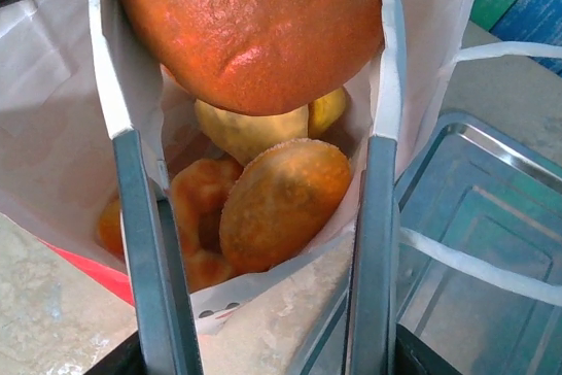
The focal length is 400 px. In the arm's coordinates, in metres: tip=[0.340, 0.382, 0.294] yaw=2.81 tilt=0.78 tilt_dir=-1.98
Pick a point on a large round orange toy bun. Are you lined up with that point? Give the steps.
Large round orange toy bun: pixel (244, 25)
Going straight down, the gripper lands at: (249, 334)
Error right in the picture ≈ -0.007 m
Error up in the picture ≈ 0.080 m
Picture right, in the arm's axes = (cos(yaw), sin(yaw)) = (cos(2.81), sin(2.81)) = (-0.946, 0.326)
Picture up, in the arm's axes = (-sin(yaw), cos(yaw)) = (-0.326, -0.946)
Move = error right × picture right + error up × picture up = -0.007 × (-0.946, 0.326) + 0.080 × (-0.326, -0.946) = (-0.019, -0.078) m
New position = tip + move = (0.340, 0.382) + (-0.019, -0.078) = (0.321, 0.304) m
Distance to move = √((-0.019)² + (-0.078)²) = 0.080 m
Lined up (within 0.02 m)? 0.080 ≥ 0.02, so no
